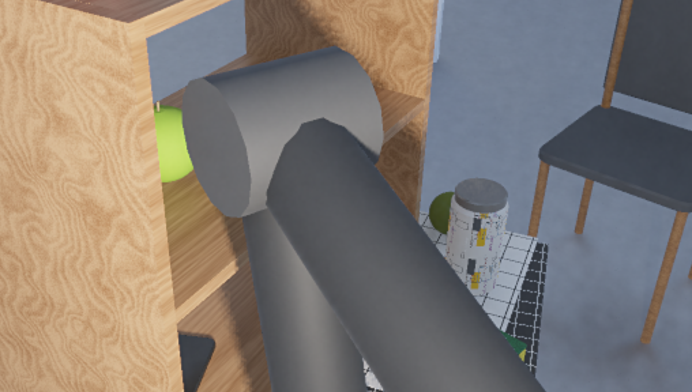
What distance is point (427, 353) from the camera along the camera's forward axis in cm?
44.8

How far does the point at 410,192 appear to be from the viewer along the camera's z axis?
114.5cm

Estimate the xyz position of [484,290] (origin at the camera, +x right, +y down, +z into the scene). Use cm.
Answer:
(19.3, 13.2, 114.5)

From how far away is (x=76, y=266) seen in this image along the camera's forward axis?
70.9 cm

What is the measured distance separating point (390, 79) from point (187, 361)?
44.1cm

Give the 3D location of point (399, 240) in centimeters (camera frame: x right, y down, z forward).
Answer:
(3.2, 2.6, 48.9)

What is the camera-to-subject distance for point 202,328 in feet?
3.469

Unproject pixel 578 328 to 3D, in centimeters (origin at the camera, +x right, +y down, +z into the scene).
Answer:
(65.5, 37.4, 231.4)

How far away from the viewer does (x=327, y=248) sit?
19.62 inches

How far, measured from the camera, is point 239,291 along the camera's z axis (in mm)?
1124

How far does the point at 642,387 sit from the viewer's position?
2.124m

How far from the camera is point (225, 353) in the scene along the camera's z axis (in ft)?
3.346

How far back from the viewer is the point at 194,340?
102.5 centimetres
